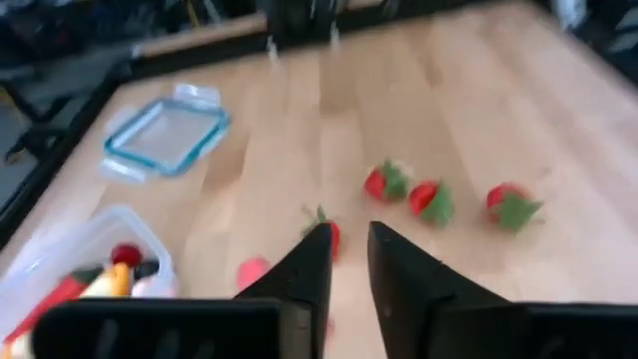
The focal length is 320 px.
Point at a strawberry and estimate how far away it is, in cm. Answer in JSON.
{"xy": [431, 195], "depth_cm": 26.4}
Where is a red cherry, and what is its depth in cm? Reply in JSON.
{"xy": [125, 253], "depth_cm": 29.6}
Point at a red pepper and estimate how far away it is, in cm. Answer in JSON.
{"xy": [78, 279], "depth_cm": 28.1}
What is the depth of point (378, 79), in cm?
43.6
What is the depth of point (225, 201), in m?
0.347
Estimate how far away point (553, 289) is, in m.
0.224
